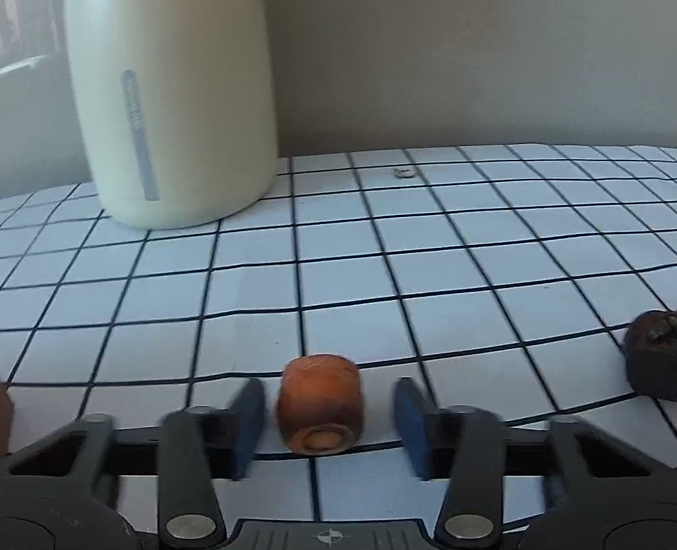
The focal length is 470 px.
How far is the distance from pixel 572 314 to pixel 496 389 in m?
0.066

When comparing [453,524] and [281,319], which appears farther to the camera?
[281,319]

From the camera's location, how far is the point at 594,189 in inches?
12.64

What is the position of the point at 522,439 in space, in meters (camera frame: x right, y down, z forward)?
(0.038, 0.034, 0.089)

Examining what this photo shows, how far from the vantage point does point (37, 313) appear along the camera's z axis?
22.3cm

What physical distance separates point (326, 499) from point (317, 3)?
347 millimetres

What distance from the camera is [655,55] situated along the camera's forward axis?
0.371 m

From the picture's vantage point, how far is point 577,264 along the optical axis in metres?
0.243

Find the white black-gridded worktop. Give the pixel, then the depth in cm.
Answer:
[522,244], 26.1 cm

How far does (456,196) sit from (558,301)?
0.392 ft

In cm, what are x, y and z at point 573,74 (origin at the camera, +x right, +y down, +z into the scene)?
(22.4, -18.9, 38.1)

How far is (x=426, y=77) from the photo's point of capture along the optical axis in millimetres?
376

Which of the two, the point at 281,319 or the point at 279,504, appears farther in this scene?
the point at 281,319

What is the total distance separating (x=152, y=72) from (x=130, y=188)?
74 mm

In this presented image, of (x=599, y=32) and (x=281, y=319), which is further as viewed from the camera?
(x=599, y=32)

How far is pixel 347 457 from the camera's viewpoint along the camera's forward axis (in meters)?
0.155

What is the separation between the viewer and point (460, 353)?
0.636 feet

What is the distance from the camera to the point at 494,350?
0.194 metres
